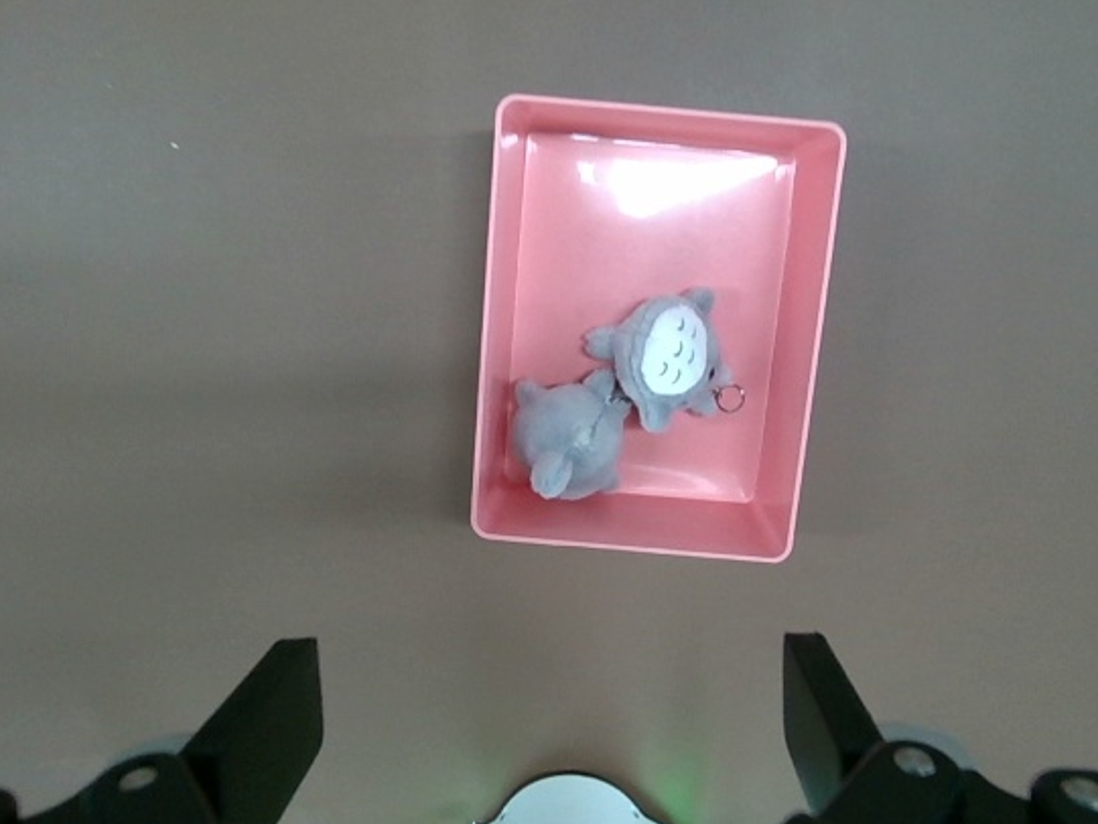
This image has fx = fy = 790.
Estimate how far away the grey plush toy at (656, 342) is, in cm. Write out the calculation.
True span ≈ 8.6 cm
Edges: (643, 303), (680, 409)
Apparent span = √((680 − 643)² + (409 − 303)²) = 112 px
Distance = focal length × true span ÷ apparent span = 790 × 8.6 ÷ 112 = 60.7 cm
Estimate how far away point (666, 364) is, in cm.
59.2
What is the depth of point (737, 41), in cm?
61.6
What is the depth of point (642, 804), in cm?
73.9
